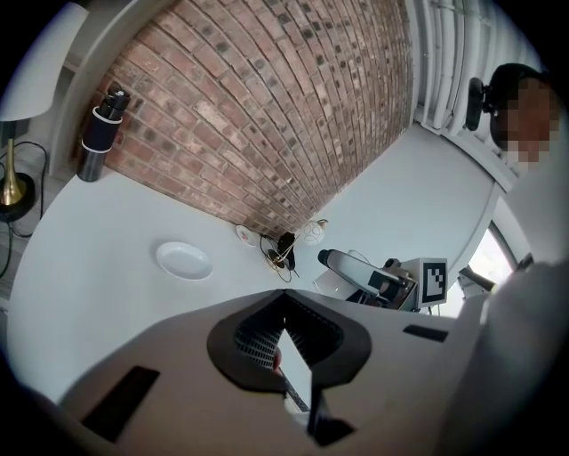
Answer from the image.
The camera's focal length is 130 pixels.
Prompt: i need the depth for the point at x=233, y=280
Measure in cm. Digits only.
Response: 45.1

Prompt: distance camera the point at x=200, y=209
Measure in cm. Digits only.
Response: 57.0

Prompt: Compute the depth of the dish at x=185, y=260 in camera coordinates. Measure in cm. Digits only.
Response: 34.0

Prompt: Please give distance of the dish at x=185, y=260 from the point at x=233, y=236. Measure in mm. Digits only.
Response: 329

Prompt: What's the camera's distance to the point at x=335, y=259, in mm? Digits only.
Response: 154

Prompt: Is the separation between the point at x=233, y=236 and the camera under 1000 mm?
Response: Yes.

